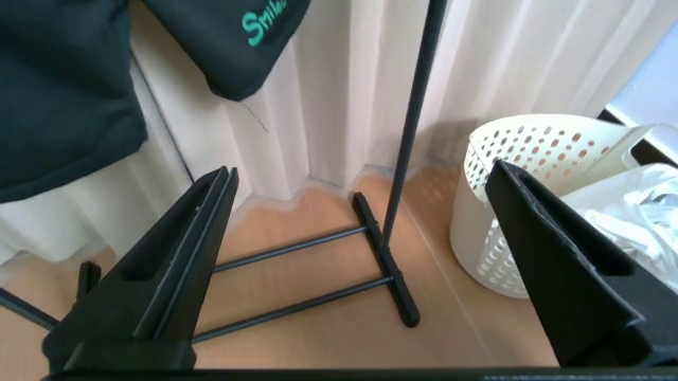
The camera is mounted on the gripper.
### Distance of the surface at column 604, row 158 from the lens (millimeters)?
865 mm

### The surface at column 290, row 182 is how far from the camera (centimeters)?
104.1 cm

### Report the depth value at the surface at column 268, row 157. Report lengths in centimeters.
93.2 cm

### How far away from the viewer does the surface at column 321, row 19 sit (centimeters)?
70.7 cm

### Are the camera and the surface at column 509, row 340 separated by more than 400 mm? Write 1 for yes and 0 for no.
1

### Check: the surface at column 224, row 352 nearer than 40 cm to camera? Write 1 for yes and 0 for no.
0

